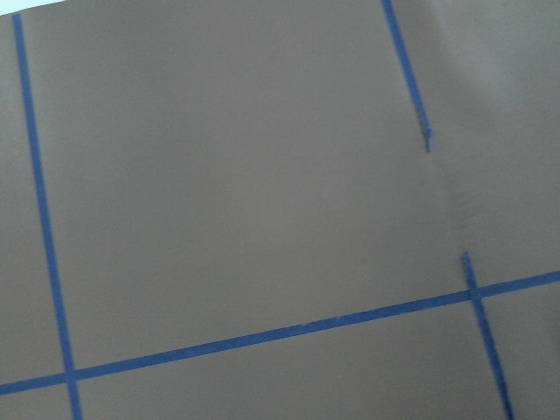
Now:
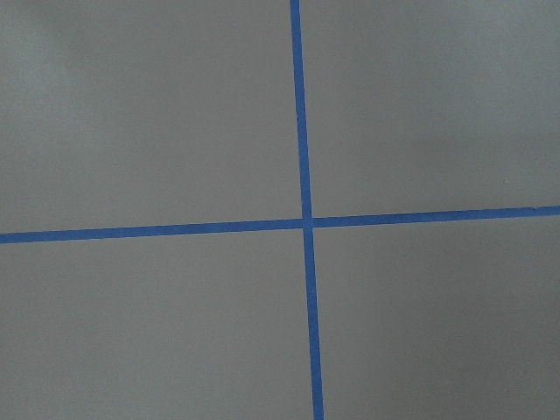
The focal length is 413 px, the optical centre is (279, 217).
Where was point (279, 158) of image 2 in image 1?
[35, 312]
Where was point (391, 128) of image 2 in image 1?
[146, 262]
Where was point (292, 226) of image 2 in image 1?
[55, 381]
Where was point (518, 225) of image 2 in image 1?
[289, 346]
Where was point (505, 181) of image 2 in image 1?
[270, 301]
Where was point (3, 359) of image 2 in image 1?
out of view
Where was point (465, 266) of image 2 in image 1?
[238, 399]
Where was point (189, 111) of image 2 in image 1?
out of view
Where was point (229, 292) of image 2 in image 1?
out of view
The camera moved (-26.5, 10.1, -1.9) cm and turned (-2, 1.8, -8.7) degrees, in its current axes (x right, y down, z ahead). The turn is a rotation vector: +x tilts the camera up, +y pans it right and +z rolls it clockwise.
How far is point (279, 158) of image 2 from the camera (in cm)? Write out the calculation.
Match in image 1: (35, 312)
Lens distortion: small
Corrected for the turn = (35, 312) rotated by (2, -1.8, 8.7) degrees = (8, 259)
Disparity in x = 8 − 279 = -271 px
Pixels from centre = 8 − 279 = -271 px
Depth = (focal length × move right − pixels from centre × move ahead) / disparity = (413 × (-26.5) − (-271) × (-1.9)) / (-271) = (-10944.5 − 514.9) / (-271) = -11459.4 / (-271) = 42.3 cm
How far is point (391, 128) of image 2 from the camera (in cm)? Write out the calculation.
Match in image 1: (146, 262)
Lens distortion: small
Corrected for the turn = (146, 262) rotated by (2, -1.8, 8.7) degrees = (128, 226)
Disparity in x = 128 − 391 = -263 px
Pixels from centre = 128 − 279 = -151 px
Depth = (focal length × move right − pixels from centre × move ahead) / disparity = (413 × (-26.5) − (-151) × (-1.9)) / (-263) = (-10944.5 − 286.9) / (-263) = -11231.4 / (-263) = 42.7 cm
